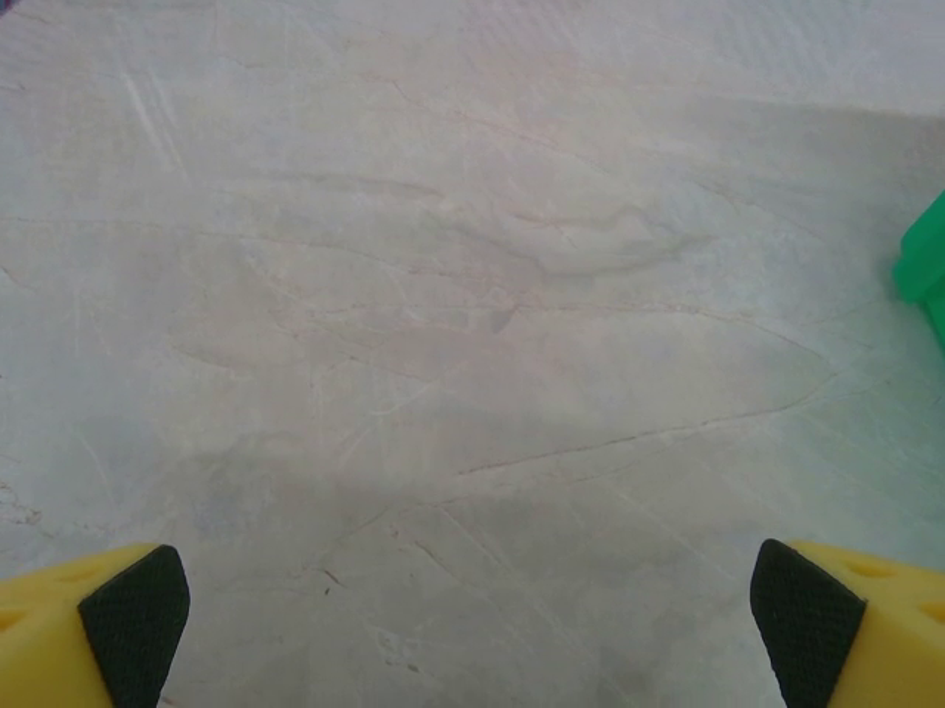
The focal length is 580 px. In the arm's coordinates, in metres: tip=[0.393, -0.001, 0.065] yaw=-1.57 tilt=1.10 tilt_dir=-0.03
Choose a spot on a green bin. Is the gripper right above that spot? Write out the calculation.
Green bin: at (928, 273)
Spot straight below the gripper: (458, 637)
Gap right in the picture ~ 0.145 m
Gap up in the picture ~ 0.099 m
Picture right, in the arm's axes = (cos(yaw), sin(yaw)) = (cos(-1.57), sin(-1.57)) = (0.001, -1.000)
Picture up, in the arm's axes = (-sin(yaw), cos(yaw)) = (1.000, 0.001)
Move = gap right * picture right + gap up * picture up = 0.145 * (0.001, -1.000) + 0.099 * (1.000, 0.001) = (0.099, -0.145) m
Target = tip + move = (0.393, -0.001) + (0.099, -0.145) = (0.492, -0.146) m
Distance to move = sqrt(0.099**2 + (-0.145)**2) = 0.176 m
Lined up (within 0.02 m)? 0.176 >= 0.02, so no
